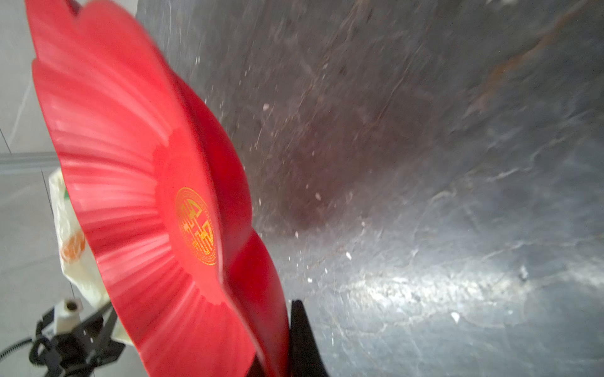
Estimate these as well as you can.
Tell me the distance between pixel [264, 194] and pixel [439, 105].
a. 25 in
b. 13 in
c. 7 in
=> c
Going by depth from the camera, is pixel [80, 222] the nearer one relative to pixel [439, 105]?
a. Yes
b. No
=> b
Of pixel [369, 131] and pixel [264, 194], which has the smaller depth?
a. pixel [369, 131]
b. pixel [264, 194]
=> a
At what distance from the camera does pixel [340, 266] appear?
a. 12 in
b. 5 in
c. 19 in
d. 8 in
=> d
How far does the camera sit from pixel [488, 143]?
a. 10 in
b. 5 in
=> b
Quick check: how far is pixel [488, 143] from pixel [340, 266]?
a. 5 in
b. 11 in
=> a
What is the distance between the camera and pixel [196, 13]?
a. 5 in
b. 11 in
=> b
